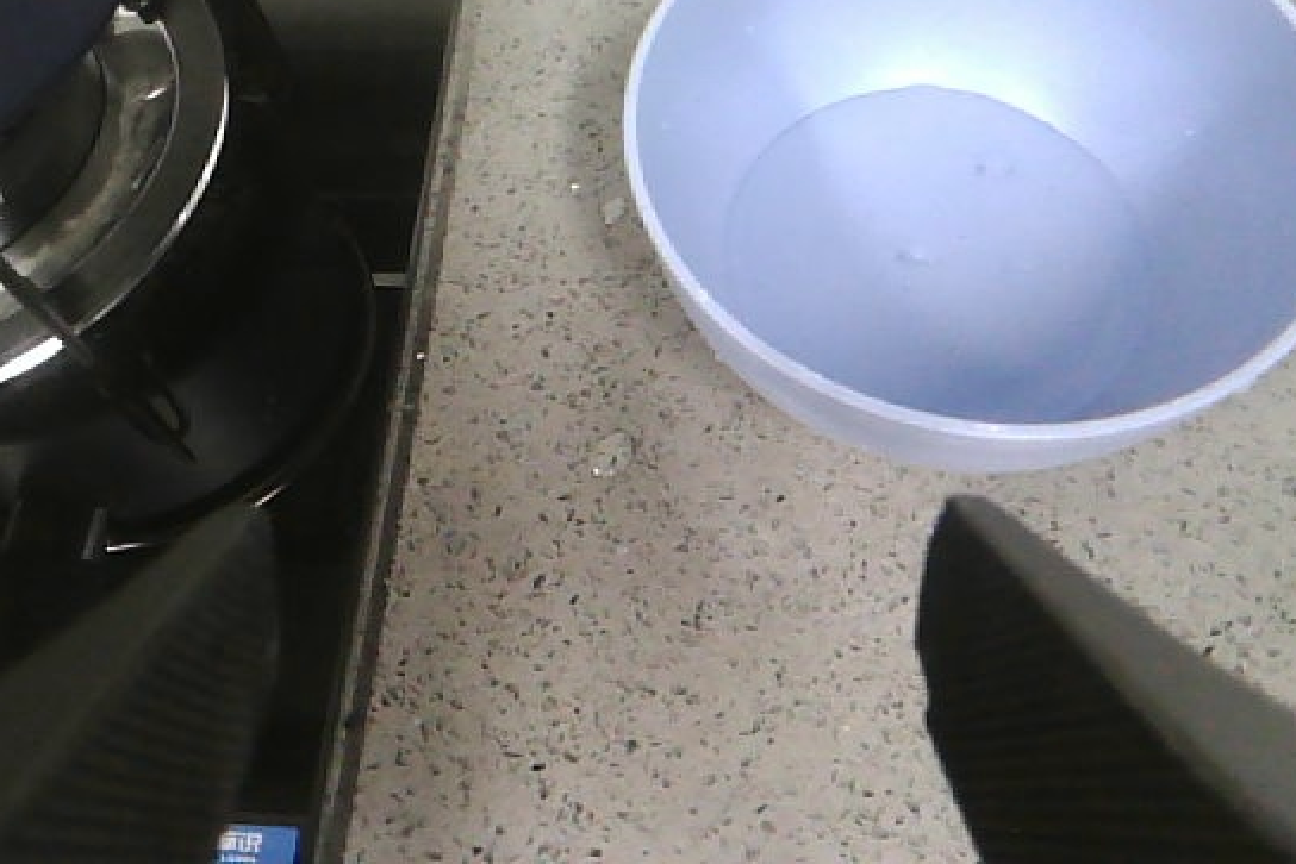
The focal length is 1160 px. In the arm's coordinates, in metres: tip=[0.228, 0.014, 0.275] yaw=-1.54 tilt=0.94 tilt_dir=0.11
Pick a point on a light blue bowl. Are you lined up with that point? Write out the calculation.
Light blue bowl: pixel (994, 160)
Where the gripper would land if lowered vertically: (704, 815)
Offset right in the picture ~ 0.090 m
Offset up in the picture ~ 0.155 m
Picture right, in the arm's axes = (cos(yaw), sin(yaw)) = (cos(-1.54), sin(-1.54)) = (0.031, -1.000)
Picture up, in the arm's axes = (-sin(yaw), cos(yaw)) = (1.000, 0.031)
Move = offset right * picture right + offset up * picture up = 0.090 * (0.031, -1.000) + 0.155 * (1.000, 0.031) = (0.158, -0.085) m
Target = tip + move = (0.228, 0.014) + (0.158, -0.085) = (0.386, -0.071) m
Length of the move = sqrt(0.158**2 + (-0.085)**2) = 0.179 m
Lined up (within 0.02 m)? 0.179 >= 0.02, so no
